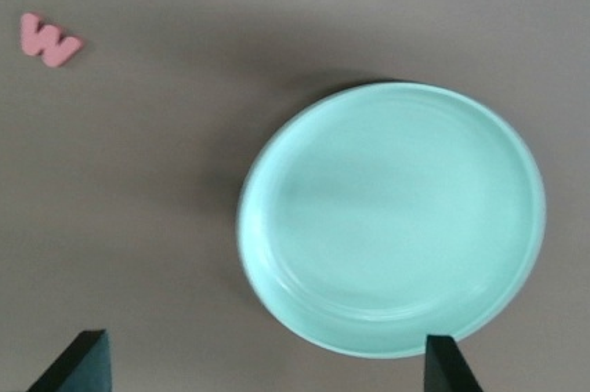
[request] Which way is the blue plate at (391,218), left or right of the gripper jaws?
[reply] right
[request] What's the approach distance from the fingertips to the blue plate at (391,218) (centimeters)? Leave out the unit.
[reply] 20.4
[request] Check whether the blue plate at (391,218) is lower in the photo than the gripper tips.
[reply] no
